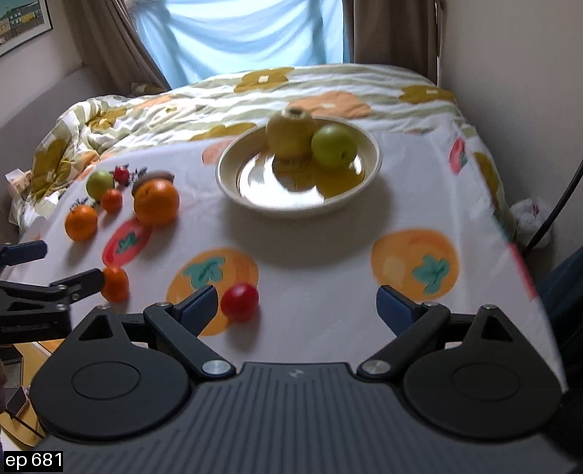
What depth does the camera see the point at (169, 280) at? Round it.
It's roughly 10 in from the lens.

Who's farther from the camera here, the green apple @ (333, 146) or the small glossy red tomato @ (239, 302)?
The green apple is farther.

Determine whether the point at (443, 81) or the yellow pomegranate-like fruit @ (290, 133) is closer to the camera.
The yellow pomegranate-like fruit @ (290, 133) sits closer.

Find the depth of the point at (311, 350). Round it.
Estimated at 8 in.

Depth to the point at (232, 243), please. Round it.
Around 11 in.

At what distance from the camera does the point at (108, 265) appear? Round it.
The depth is 11 in.

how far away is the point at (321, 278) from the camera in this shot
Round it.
The camera is 9 in from the point at (321, 278).

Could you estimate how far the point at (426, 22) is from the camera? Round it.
Approximately 39 in.

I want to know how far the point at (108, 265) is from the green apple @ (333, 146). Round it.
Around 12 in, point to point.

